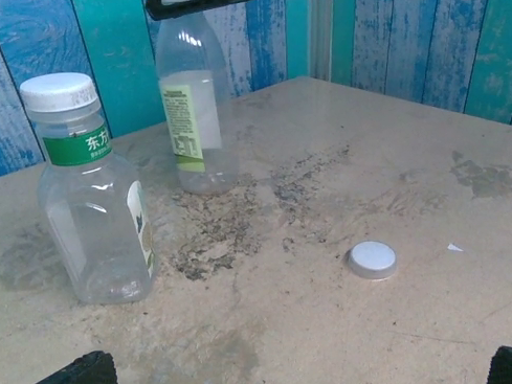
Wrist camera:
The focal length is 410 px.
If the image is revealed gradually from the bottom up, which of the white cap at (58, 92) or the short bottle at (90, 193) appears first?
A. the white cap
B. the short bottle
B
After a horizontal flip of this frame, like a selfie preview, where would the short bottle at (90, 193) appear: left or right?
A. left
B. right
B
